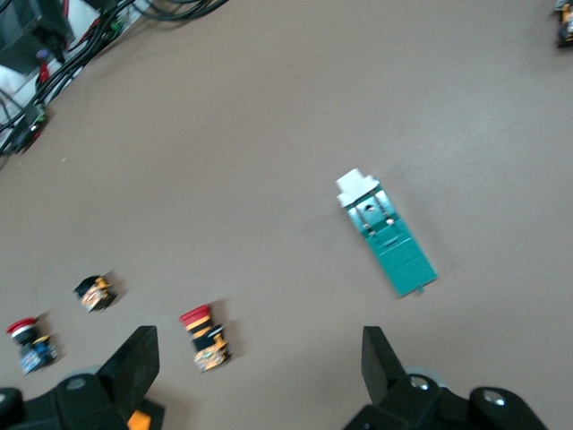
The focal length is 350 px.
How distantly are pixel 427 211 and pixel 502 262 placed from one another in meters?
0.087

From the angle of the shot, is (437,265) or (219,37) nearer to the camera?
(437,265)

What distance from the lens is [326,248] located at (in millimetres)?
406

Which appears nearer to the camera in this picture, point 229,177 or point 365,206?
point 365,206

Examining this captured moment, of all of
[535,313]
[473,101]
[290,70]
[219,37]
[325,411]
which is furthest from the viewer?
[219,37]

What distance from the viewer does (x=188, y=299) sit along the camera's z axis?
18.26 inches

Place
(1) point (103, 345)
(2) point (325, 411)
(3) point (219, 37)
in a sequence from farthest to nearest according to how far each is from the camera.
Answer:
1. (1) point (103, 345)
2. (3) point (219, 37)
3. (2) point (325, 411)

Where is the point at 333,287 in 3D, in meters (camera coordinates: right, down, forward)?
(0.051, 0.079, 0.400)

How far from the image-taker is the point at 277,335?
419mm

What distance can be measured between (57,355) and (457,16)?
0.715m

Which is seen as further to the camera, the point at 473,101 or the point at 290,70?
the point at 290,70

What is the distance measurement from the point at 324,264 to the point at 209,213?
6.60 inches

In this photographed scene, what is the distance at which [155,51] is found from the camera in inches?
19.91

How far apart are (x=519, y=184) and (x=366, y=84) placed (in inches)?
7.63

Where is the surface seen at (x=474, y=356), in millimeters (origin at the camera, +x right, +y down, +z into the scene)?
(188, 140, 348)

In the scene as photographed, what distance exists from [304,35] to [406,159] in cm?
20.2

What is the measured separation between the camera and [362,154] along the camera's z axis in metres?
0.398

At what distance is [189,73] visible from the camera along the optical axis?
19.05 inches

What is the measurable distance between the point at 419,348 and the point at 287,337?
148 mm

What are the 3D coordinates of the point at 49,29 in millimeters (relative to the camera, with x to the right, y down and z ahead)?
(-371, -294, 534)

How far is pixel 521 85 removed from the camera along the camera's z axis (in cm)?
34.8

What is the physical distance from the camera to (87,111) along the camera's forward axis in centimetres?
54.4

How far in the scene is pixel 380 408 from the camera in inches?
3.46
